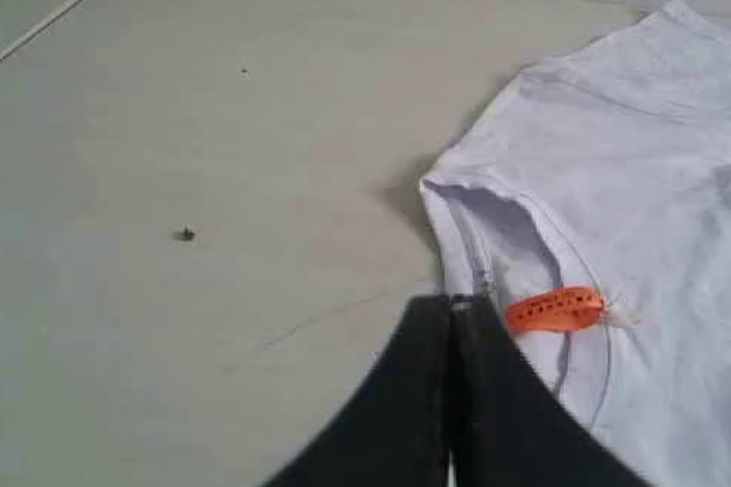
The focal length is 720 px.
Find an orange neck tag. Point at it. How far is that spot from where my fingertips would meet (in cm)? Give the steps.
Where the fingertips would meet: pixel (456, 347), depth ≈ 12.0 cm
Orange neck tag: pixel (555, 308), depth ≈ 33.5 cm
Forward = object depth - fingertip depth = 33.5 - 12.0 = 21.5 cm
Right of the fingertips ≈ 4.9 cm
Down from the fingertips ≈ 3.9 cm
Distance = sqrt(forward^2 + right^2 + down^2) = sqrt(21.5^2 + 4.9^2 + 3.9^2) = 22.4 cm
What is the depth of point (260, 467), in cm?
28.0
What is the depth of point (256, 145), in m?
0.445
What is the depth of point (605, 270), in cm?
38.1
